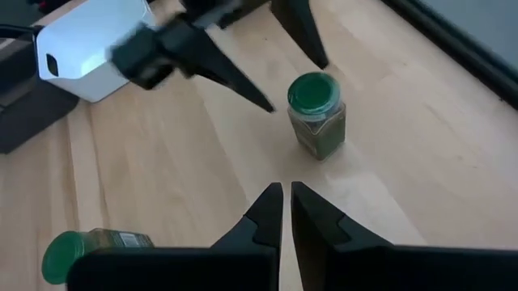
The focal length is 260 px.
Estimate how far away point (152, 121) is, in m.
0.406
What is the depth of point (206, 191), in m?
0.333
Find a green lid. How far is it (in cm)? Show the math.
Location: (313, 92)
Edge pixels: (288, 93), (339, 93)
Size in pixels = 339 - 288 = 51 px
Actual size ≈ 4.3 cm
Depth = focal length · actual size / size in pixels = 260 · 4.3 / 51 = 21.9 cm
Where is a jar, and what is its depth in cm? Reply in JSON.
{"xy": [74, 243], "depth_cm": 23.0}
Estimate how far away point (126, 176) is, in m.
0.378
